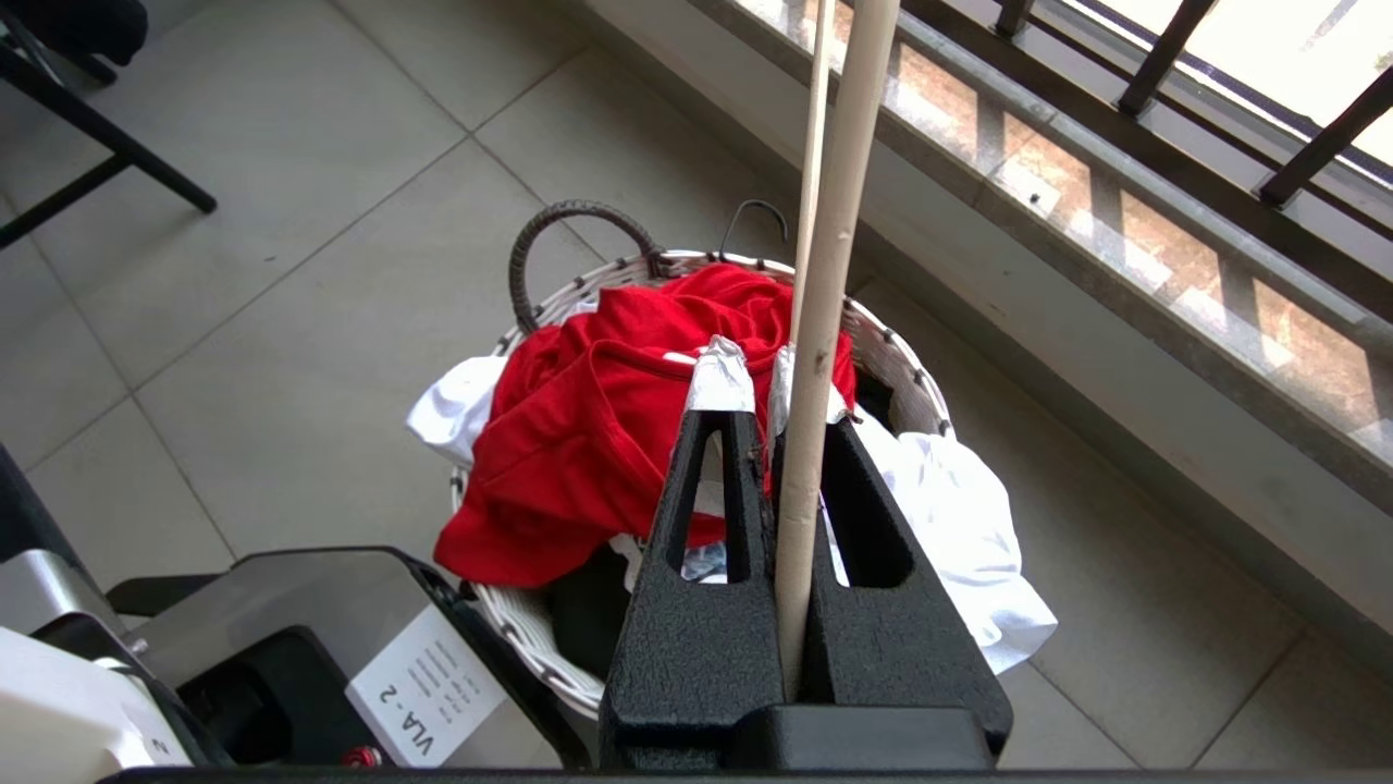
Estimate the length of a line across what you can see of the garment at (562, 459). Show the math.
Physical size: about 30.5 cm
Opposite edges: (450, 569), (753, 274)
Size in pixels = sqrt((753 - 450)^2 + (569 - 274)^2) = 423 px
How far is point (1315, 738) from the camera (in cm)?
68.5
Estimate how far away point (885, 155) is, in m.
0.72
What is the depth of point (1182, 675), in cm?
71.9
